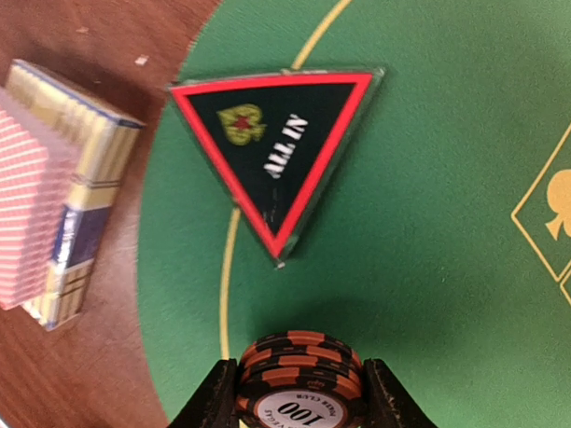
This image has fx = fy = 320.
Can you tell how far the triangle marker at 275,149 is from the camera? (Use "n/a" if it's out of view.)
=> 0.089 m
